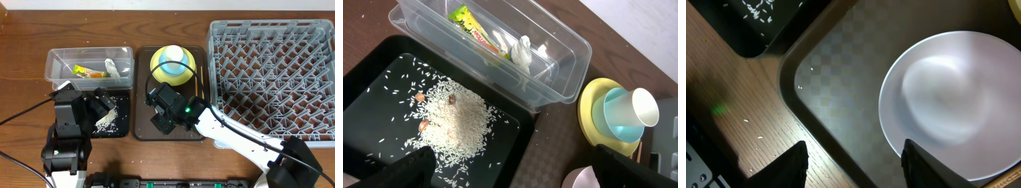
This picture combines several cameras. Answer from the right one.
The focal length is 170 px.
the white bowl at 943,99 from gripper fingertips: 13.0 cm
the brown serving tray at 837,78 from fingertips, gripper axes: Left: 1.7 cm, up: 0.4 cm, forward: 11.5 cm
